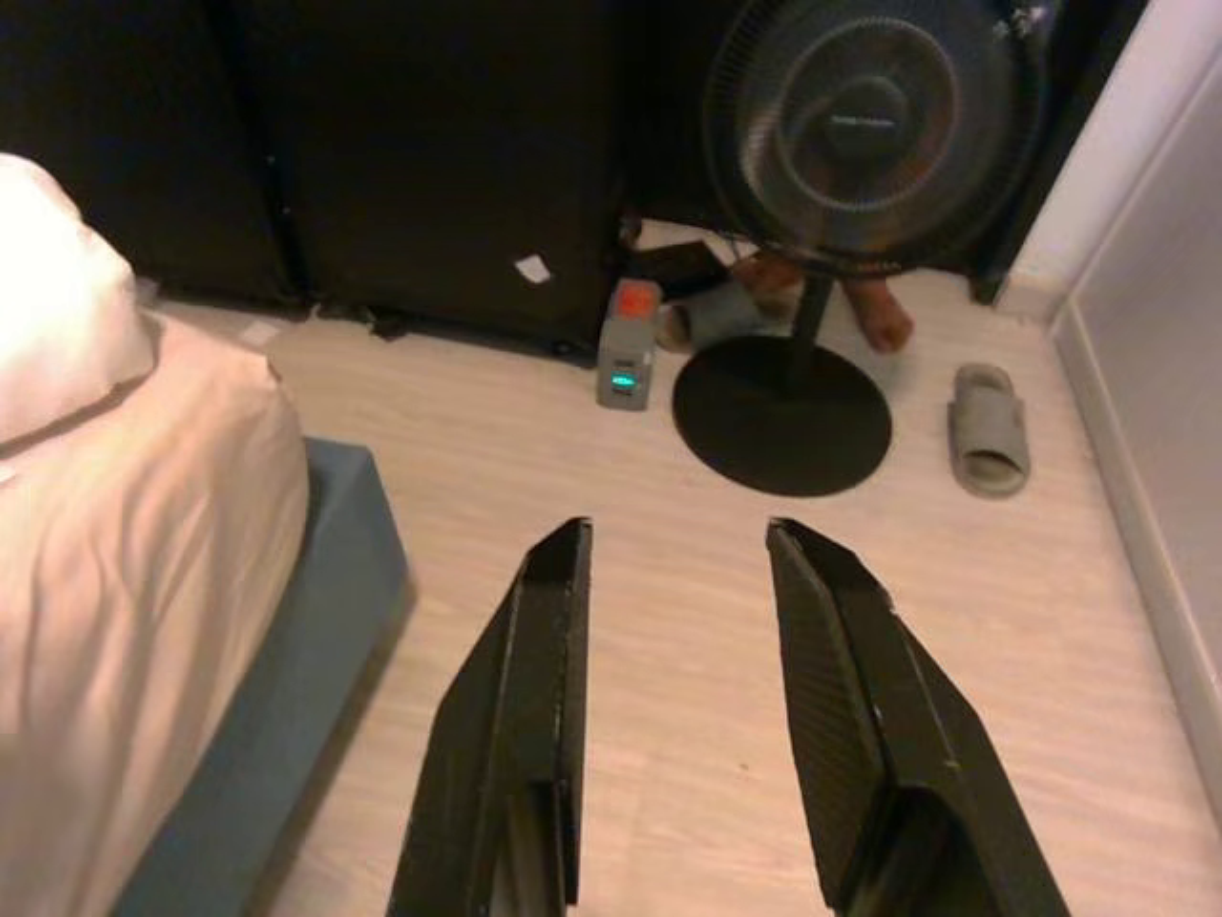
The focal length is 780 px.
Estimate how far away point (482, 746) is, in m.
0.069
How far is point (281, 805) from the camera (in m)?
0.660
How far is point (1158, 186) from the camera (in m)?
1.104
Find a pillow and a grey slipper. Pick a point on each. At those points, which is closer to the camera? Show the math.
Pillow: at (73, 335), depth: about 43.5 cm
Grey slipper: at (990, 457), depth: about 110.0 cm
Comparison: 43.5 < 110.0
Closer to the camera: pillow
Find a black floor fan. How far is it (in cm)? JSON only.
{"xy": [871, 125], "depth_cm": 80.9}
